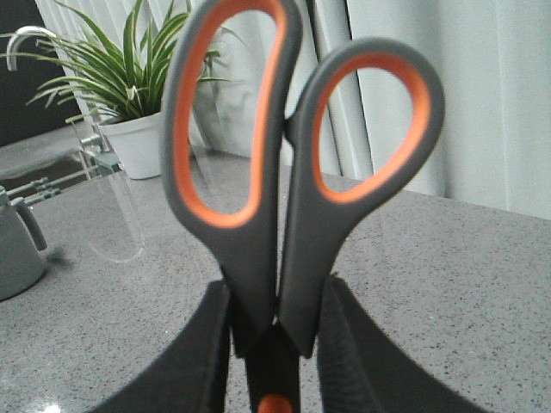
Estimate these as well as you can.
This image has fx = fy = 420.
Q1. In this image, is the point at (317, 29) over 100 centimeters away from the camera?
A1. No

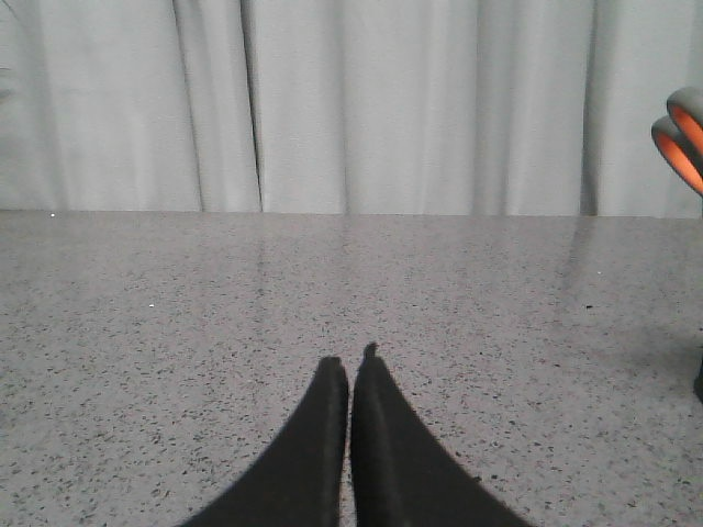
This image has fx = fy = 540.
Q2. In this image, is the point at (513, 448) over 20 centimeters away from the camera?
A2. Yes

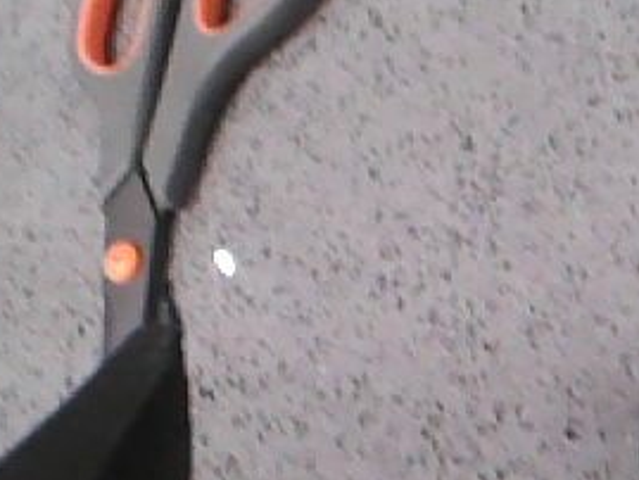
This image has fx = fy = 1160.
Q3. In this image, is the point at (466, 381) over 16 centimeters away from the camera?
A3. Yes

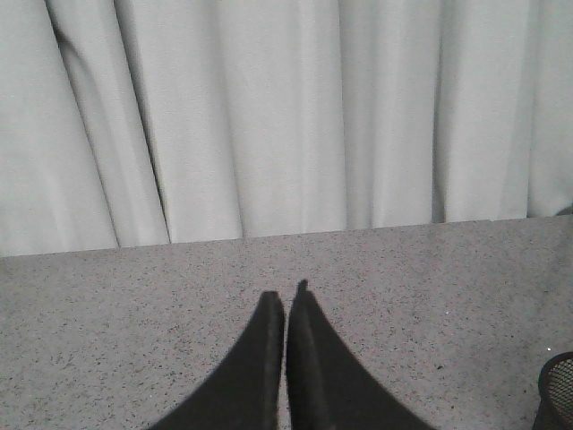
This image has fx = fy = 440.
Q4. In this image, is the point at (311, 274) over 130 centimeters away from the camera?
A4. No

